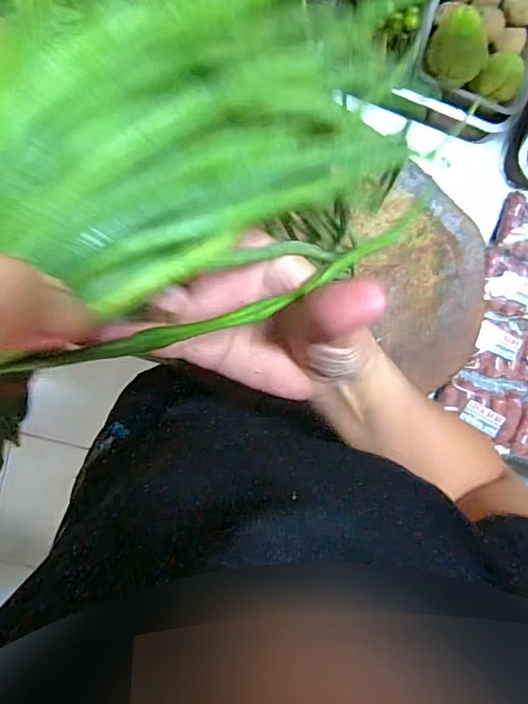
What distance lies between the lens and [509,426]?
0.703m

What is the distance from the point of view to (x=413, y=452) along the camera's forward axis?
1.043ft

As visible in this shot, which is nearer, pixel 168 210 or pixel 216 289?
pixel 168 210

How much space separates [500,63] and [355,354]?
55.2 centimetres

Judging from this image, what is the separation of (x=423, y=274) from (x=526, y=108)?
0.295 m

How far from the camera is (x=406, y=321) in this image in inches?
24.26

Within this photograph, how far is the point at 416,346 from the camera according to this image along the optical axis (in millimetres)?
621

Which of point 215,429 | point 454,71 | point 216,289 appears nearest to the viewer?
point 216,289

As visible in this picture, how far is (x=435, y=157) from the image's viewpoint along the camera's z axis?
714 millimetres

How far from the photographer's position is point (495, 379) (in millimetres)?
704

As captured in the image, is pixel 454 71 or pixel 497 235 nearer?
pixel 454 71

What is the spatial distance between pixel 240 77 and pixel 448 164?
2.200 ft

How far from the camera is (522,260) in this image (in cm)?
66.7

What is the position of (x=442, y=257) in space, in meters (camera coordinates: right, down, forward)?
(0.236, -0.126, 0.594)

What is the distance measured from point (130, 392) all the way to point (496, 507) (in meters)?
0.540

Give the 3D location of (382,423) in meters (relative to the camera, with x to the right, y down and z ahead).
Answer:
(0.078, 0.045, 0.303)

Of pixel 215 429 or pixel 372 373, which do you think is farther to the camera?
pixel 215 429

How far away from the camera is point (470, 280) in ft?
1.979

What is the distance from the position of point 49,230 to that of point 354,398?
0.678ft

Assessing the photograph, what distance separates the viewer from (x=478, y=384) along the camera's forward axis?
70.7cm

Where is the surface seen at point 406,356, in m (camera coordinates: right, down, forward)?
(0.194, 0.005, 0.623)

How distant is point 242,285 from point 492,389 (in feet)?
1.973

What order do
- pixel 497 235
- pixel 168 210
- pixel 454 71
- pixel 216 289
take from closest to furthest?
pixel 168 210
pixel 216 289
pixel 454 71
pixel 497 235
